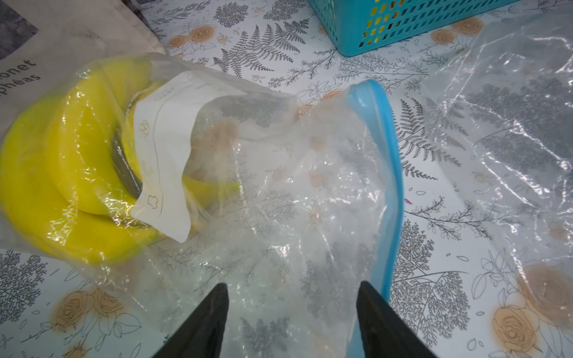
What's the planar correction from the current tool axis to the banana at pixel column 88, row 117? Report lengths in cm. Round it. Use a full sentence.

It's 15 centimetres to the left and 6 centimetres up in the gripper's frame.

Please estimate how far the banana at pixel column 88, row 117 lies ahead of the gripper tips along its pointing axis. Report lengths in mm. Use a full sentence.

The approach depth from the fingertips to the banana at pixel column 88, row 117 is about 95 millimetres.

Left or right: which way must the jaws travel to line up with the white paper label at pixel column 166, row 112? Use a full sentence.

Relative to the gripper, the white paper label at pixel column 166, row 112 is on the left.

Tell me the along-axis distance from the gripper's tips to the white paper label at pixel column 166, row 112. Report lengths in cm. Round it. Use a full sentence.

The white paper label at pixel column 166, row 112 lies ahead of the gripper tips, along the gripper axis, by 8 centimetres.

